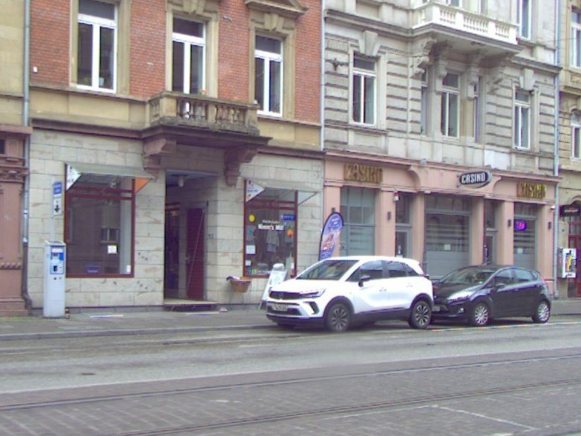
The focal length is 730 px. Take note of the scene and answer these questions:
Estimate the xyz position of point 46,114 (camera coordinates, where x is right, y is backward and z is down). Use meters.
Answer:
(-5.55, -16.11, -2.31)

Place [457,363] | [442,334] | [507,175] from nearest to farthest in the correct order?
[457,363], [442,334], [507,175]

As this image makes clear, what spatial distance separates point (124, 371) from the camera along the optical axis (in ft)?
29.2

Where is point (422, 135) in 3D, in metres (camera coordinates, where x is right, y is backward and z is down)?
(4.08, -24.80, -2.54)

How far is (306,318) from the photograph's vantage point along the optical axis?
15330 millimetres

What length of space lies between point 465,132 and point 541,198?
484 centimetres

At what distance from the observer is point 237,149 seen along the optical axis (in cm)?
1901

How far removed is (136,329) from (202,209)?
6097 millimetres

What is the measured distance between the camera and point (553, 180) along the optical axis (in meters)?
29.6

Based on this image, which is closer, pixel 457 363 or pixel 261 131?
pixel 457 363

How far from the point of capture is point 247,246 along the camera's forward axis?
65.7ft

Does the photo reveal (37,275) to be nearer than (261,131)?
Yes

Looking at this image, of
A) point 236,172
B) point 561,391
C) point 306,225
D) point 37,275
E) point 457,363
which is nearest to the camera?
point 561,391

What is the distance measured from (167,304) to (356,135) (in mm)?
8205

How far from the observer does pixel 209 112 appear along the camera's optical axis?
59.7ft

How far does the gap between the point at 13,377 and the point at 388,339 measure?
734 cm

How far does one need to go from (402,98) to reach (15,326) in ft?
49.6

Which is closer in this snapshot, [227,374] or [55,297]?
[227,374]

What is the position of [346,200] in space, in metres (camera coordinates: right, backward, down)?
(1.58, -22.84, -0.49)

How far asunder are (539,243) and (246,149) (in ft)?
47.2

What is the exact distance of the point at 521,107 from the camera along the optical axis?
28942 millimetres

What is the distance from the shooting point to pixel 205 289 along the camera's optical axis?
1934 cm

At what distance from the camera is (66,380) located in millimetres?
8133
